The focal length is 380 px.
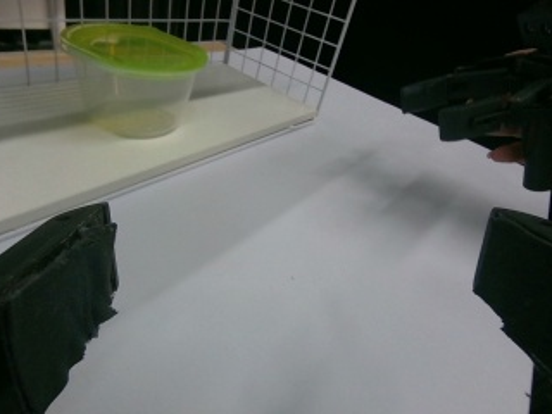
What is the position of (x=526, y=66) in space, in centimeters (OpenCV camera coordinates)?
(19.8, -11.1, 30.3)

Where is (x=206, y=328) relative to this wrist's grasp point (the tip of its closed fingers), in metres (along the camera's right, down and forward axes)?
(-0.041, 0.056, 0.080)

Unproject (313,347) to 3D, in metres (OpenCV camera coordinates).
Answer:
(0.020, 0.076, 0.202)

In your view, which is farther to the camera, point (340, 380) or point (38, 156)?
point (38, 156)

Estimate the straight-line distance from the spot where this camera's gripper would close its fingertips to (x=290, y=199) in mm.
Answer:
200

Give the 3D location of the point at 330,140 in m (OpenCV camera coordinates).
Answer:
(0.061, -0.076, 0.430)

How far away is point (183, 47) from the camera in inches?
12.66

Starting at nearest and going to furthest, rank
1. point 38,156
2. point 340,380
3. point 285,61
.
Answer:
point 340,380 → point 38,156 → point 285,61

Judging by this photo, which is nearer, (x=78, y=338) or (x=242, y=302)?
(x=78, y=338)

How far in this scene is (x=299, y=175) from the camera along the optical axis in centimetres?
34.9

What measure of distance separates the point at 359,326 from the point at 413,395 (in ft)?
0.144

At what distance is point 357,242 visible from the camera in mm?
290

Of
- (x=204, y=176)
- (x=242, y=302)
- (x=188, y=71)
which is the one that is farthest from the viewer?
(x=204, y=176)

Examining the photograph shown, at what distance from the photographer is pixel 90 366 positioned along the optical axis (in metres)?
0.162

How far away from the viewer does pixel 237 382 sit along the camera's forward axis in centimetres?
17.5

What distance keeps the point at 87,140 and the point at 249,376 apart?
0.209 metres

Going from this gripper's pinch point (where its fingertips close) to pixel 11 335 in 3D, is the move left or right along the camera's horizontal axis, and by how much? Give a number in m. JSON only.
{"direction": "left", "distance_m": 0.046}

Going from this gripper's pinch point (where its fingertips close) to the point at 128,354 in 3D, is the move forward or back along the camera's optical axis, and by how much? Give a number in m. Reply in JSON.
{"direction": "forward", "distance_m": 0.057}

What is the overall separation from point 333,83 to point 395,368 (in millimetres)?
513

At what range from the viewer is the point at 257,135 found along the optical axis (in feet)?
1.222

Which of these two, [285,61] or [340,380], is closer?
[340,380]

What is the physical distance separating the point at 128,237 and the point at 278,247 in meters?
0.099

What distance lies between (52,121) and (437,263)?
319 millimetres

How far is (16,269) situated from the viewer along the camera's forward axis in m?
0.060

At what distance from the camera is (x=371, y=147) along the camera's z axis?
0.446 meters

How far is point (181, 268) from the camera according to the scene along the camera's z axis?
22.2 centimetres

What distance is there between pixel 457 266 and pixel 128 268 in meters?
0.243
